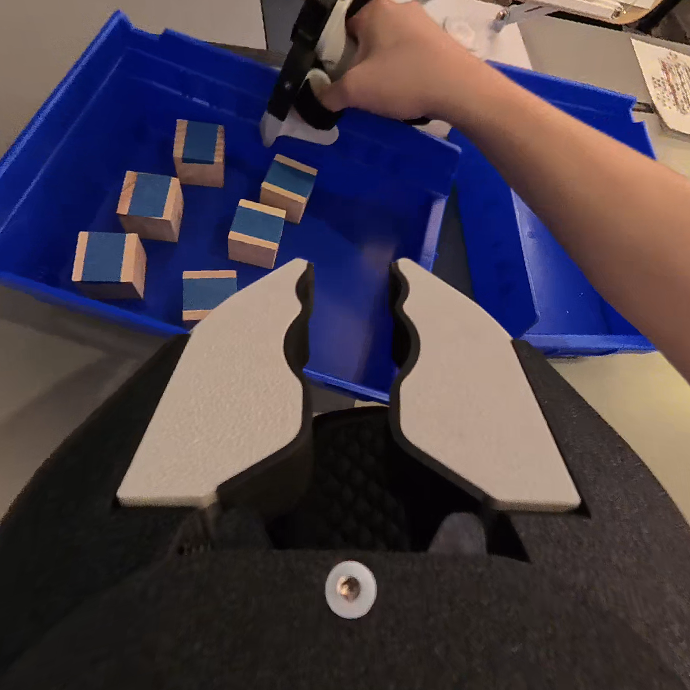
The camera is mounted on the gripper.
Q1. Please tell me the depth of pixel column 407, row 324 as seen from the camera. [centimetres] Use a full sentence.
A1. The camera sees pixel column 407, row 324 at a depth of 9.9 cm.

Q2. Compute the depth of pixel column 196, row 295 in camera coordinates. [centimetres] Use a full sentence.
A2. The depth of pixel column 196, row 295 is 31.5 cm.

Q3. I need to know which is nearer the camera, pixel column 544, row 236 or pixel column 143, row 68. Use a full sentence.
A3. Pixel column 544, row 236 and pixel column 143, row 68 differ in depth, and the closer of them is pixel column 143, row 68.

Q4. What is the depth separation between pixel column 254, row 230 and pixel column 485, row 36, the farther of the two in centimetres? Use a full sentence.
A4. The depth gap between pixel column 254, row 230 and the farther pixel column 485, row 36 is 21.5 cm.

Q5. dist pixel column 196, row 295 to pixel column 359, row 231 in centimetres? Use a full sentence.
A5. Going straight from pixel column 196, row 295 to pixel column 359, row 231 covers 16.6 cm.

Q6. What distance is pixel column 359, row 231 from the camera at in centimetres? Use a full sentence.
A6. The distance from the camera to pixel column 359, row 231 is 40.0 cm.

